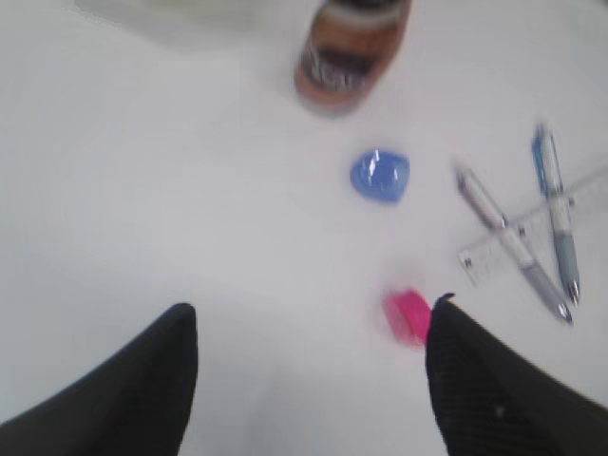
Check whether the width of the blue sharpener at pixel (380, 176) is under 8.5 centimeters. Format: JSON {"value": true}
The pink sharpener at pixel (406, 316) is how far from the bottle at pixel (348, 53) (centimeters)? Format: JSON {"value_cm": 16.1}
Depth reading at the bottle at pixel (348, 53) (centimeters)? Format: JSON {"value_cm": 26.5}
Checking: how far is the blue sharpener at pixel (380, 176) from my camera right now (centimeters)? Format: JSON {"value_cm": 32.5}
